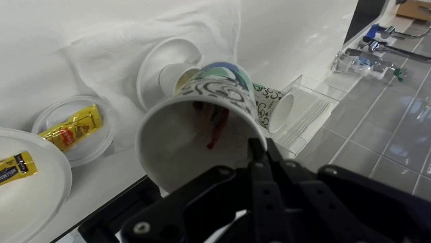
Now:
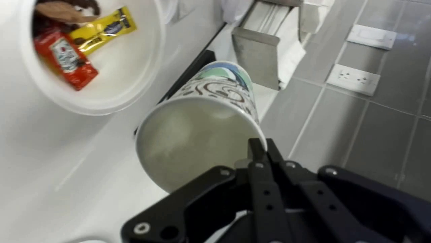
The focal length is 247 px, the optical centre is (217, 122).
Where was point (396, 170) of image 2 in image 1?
out of view
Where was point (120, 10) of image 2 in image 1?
[20, 155]
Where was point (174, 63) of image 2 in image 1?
[99, 191]
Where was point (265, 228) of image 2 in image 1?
on the gripper
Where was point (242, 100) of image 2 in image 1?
moved
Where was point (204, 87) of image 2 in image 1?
moved
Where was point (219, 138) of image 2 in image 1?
out of view
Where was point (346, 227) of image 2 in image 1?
on the gripper
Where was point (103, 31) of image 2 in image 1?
out of view
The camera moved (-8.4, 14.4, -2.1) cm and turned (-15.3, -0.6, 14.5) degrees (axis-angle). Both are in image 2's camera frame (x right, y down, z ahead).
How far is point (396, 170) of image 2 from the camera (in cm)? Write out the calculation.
In image 1: out of view, so can't triangulate
Depth ≈ 50.8 cm
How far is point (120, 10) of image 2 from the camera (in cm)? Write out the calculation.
In image 1: (20, 155)
Lens distortion: small
With the camera's turn undone = (20, 155) rotated by (15.3, 0.6, -14.5) degrees = (35, 136)
Disparity in y = 136 − 10 = 126 px
Pixels from centre = 136 − 122 = 14 px
Depth = (focal length × move down − pixels from centre × move ahead) ÷ disparity = (247 × 14.4 − 14 × (-2.1)) ÷ 126 = (3556.8 − (-29.4)) ÷ 126 = 3586.2 ÷ 126 = 28.5 cm
